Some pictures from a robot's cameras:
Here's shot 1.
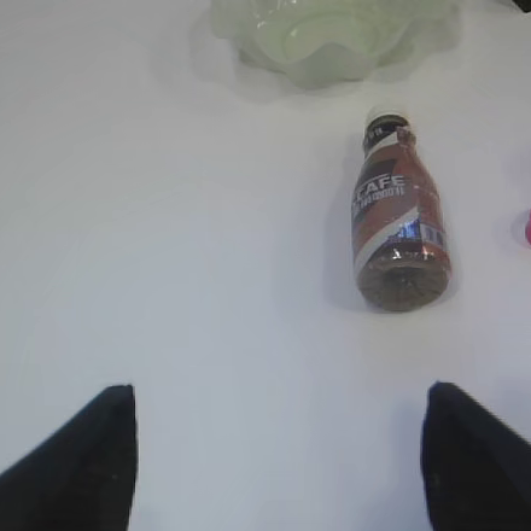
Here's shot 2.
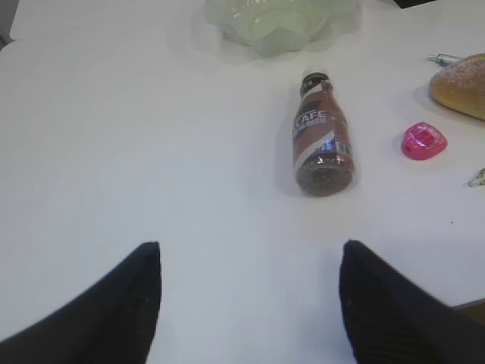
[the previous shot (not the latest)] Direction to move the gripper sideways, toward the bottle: right.
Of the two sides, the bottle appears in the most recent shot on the right.
